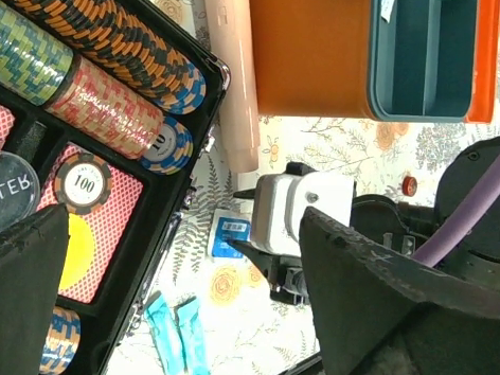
- Would the NumPy slice img[:, :img.shape[1] // 2] include the teal packet at [166, 339]?
- Yes
- To approach the chip at [83, 180] from the side away from the teal packet at [166, 339], do I come in from the left or right, in the camera view?
- Left
- Going from the bottom of the image toward the top, which do you get to later: the teal packet at [166, 339] or the chip at [83, 180]?
- The chip
- Which direction, left or right, would the chip at [83, 180] travel in this view if relocated to the gripper's other side?
- Right
